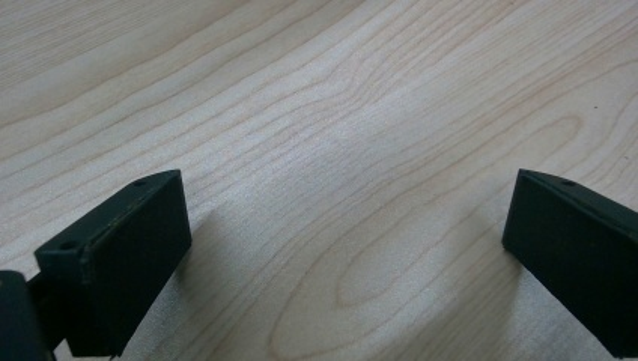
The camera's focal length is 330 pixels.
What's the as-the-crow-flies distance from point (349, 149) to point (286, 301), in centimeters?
3.6 cm

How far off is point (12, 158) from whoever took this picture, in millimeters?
75 mm

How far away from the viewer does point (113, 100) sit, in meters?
0.083 m

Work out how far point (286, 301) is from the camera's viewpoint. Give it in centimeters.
6.4 cm

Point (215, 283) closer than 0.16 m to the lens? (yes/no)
Yes

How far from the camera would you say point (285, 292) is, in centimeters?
6.4 cm

